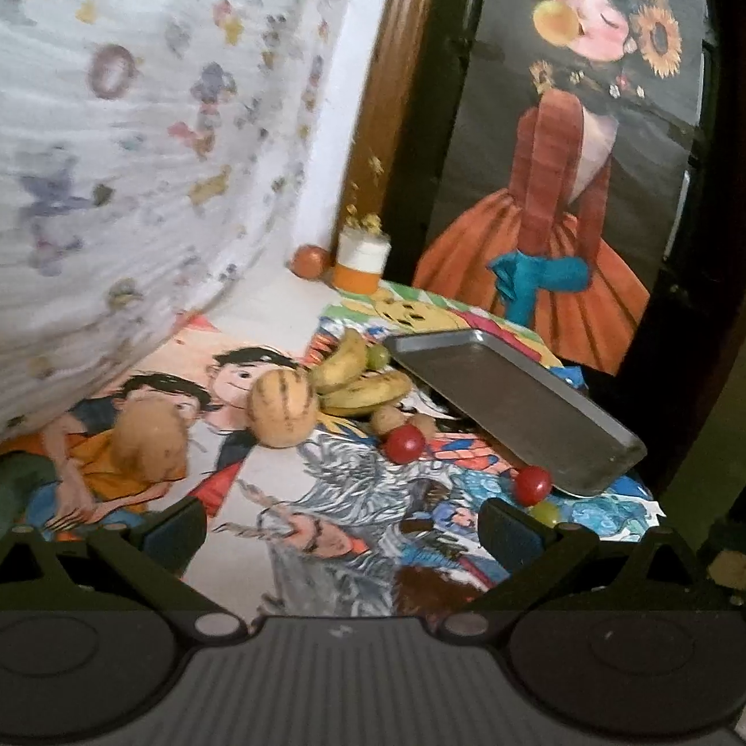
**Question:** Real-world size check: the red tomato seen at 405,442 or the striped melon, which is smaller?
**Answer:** The red tomato.

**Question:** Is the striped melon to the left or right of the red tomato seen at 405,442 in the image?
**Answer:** Left.

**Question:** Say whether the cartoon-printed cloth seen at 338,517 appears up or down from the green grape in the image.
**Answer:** Down.

